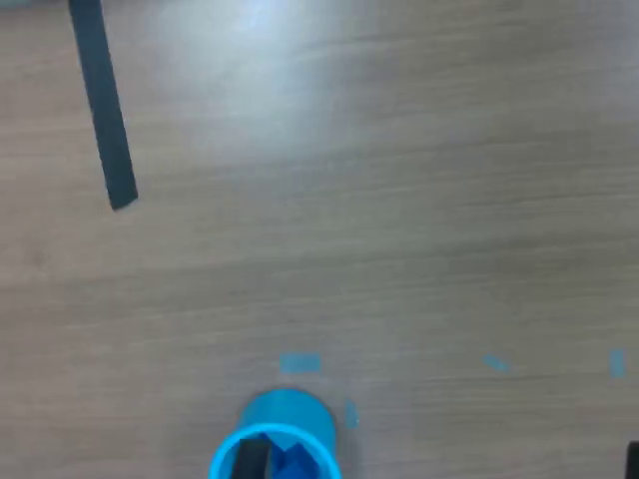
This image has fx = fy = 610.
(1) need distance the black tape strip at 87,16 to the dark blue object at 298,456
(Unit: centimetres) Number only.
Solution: 38.3
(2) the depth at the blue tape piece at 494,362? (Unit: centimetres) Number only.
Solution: 49.7
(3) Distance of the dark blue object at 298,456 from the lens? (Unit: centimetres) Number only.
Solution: 51.6
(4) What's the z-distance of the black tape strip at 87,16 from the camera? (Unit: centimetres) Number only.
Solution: 45.1
